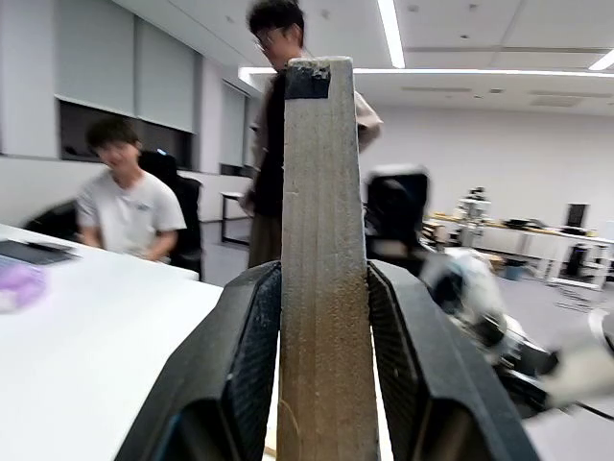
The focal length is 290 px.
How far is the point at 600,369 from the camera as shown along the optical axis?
0.255 m

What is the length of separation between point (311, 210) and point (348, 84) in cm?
5.4

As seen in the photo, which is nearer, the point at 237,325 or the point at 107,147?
the point at 237,325

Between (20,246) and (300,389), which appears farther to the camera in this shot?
(20,246)

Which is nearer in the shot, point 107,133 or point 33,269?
point 33,269

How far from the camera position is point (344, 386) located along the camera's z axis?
0.085 metres

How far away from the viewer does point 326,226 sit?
9.9 cm

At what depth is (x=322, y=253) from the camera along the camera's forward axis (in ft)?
0.314

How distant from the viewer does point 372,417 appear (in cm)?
8.2

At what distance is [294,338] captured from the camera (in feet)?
0.290

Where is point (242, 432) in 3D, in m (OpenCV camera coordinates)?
(-0.014, 0.036, 0.057)

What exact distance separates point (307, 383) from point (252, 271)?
3.7 cm

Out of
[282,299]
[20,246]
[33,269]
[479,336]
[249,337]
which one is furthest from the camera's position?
[20,246]

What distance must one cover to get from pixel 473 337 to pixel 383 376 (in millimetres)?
289

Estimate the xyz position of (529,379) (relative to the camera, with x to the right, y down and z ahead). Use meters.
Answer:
(0.226, 0.138, 0.307)

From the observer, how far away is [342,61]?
0.377 feet

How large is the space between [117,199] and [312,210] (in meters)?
1.319

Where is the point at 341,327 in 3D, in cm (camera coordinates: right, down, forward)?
(0.8, 2.4, 8.9)

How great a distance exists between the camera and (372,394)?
0.083 metres

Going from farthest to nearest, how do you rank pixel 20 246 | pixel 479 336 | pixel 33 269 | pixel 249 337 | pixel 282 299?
pixel 20 246 → pixel 33 269 → pixel 479 336 → pixel 282 299 → pixel 249 337

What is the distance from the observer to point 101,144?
1.038 meters

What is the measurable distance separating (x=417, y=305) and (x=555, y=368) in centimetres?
32.9

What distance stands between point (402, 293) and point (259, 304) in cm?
3.6
